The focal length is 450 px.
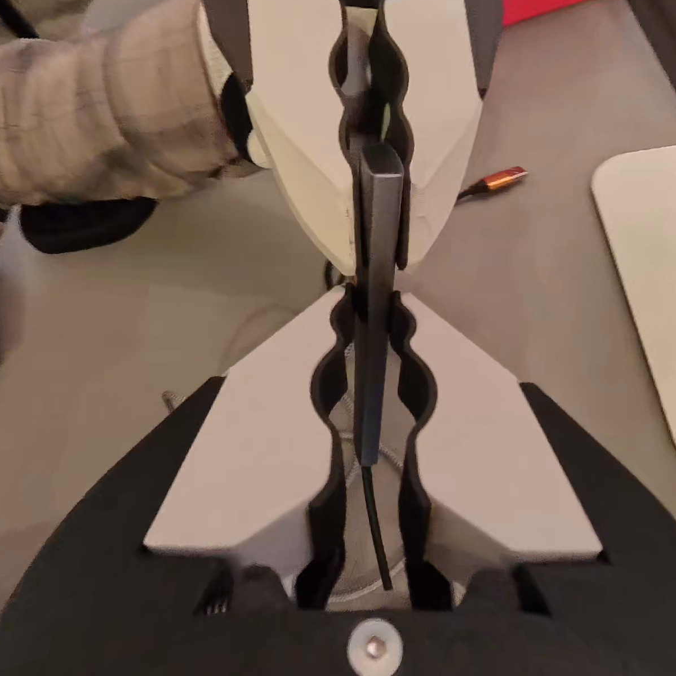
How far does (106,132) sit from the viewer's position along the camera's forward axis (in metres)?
0.301

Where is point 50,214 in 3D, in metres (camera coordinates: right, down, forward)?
(-0.238, -0.103, 0.405)

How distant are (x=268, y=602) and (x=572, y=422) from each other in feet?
0.198

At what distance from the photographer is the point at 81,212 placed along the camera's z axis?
0.397 m

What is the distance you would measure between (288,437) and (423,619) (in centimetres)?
3.8

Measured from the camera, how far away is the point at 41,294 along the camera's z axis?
1.285ft

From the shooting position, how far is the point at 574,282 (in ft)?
0.905

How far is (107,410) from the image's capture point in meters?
0.326

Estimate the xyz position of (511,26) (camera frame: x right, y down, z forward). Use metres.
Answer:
(0.157, -0.277, 0.392)

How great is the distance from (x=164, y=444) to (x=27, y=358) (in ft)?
1.142

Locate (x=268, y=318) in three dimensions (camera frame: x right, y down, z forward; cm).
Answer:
(-4.6, -1.3, 32.5)

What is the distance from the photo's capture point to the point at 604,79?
0.340 metres

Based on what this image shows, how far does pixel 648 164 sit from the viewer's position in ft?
0.964

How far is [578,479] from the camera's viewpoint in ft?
0.232

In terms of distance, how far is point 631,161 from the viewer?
29.8 cm
